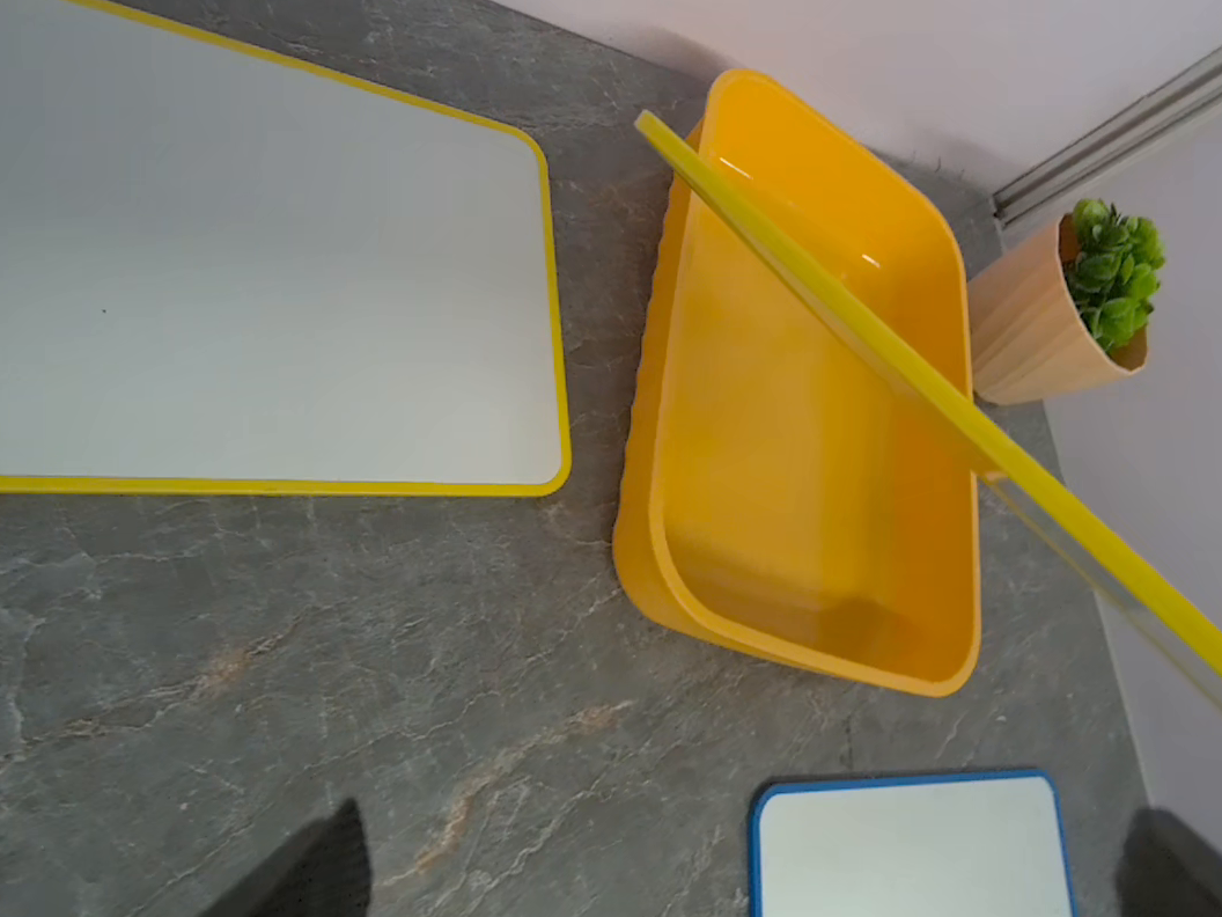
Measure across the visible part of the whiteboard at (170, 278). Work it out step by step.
Actual span: about 20.9 cm
Edge pixels: (123, 489), (225, 39)
Span in pixels = sqrt((225 - 123)^2 + (489 - 39)^2) = 461 px
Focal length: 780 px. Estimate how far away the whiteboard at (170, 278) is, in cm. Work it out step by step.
Depth = focal length * actual span / span in pixels = 780 * 20.9 / 461 = 35.4 cm
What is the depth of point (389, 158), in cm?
41.2
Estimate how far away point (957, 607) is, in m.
0.49
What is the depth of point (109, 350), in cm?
31.4
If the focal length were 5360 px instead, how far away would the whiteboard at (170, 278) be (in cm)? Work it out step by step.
Depth = focal length * actual span / span in pixels = 5360 * 20.9 / 461 = 243.0 cm
